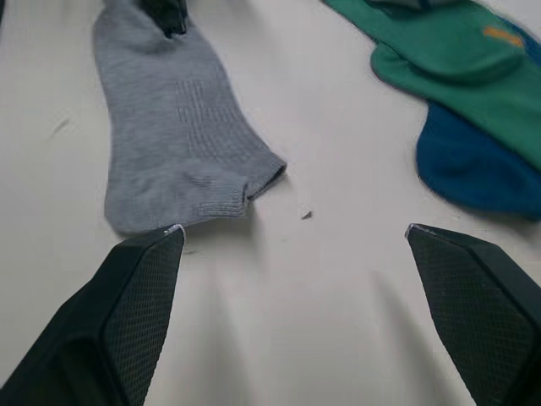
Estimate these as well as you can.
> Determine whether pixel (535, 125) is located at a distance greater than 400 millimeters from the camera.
nope
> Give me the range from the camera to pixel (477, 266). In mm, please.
From the viewpoint of this photo, pixel (477, 266) is 69 millimeters away.
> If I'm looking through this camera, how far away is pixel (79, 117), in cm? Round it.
From the lens, pixel (79, 117) is about 20 centimeters away.
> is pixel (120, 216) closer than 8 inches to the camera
yep
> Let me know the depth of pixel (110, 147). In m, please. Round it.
Pixel (110, 147) sits 0.19 meters from the camera.
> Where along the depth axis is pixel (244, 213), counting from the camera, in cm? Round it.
The depth of pixel (244, 213) is 16 centimeters.
